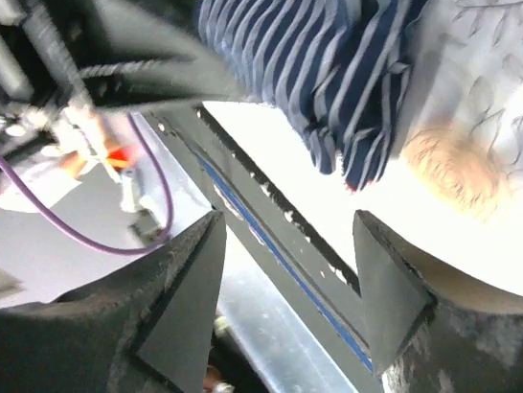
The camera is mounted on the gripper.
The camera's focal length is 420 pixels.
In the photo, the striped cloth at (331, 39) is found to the right of the gripper.
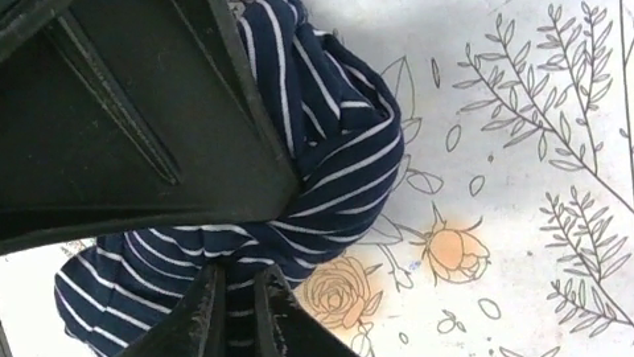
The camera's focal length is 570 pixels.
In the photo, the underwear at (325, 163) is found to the right of the gripper.
